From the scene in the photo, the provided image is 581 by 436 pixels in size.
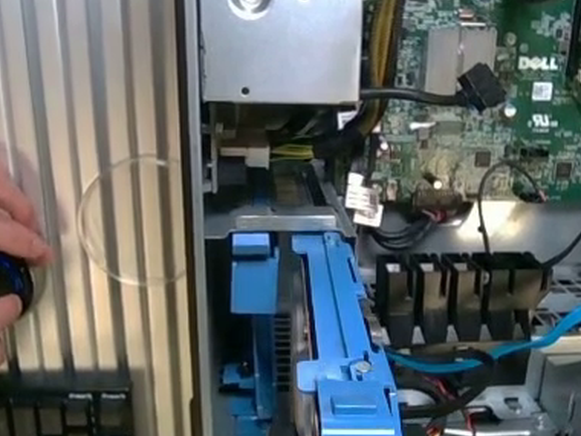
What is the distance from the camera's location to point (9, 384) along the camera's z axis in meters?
0.449

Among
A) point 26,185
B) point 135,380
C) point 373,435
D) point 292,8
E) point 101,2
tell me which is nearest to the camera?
point 373,435

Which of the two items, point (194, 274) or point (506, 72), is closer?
point (194, 274)

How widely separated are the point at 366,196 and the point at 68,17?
0.224 m

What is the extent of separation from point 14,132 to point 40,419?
0.205m

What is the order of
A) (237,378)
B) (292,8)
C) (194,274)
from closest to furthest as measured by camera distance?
(292,8) < (194,274) < (237,378)

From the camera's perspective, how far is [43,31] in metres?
0.389

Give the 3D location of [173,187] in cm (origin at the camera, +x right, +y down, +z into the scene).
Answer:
(-8.1, -2.1, 42.1)

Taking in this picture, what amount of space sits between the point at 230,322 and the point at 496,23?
0.248m

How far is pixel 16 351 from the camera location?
453mm

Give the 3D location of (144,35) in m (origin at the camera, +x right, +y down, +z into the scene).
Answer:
(-0.095, -0.119, 0.392)

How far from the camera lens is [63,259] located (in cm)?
43.3

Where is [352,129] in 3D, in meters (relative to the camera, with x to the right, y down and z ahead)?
(0.033, -0.048, 0.323)

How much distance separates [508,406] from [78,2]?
369 millimetres

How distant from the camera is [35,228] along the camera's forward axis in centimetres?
41.5

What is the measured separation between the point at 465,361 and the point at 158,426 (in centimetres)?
26.1

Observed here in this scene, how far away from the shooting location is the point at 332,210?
27.5 centimetres

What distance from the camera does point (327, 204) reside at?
0.292 meters

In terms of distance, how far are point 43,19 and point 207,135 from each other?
0.639ft

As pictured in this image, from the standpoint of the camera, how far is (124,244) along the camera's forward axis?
43.2 centimetres

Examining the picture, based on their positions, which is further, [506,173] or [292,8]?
[506,173]

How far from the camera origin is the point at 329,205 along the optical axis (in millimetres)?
290

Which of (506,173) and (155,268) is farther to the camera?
(155,268)
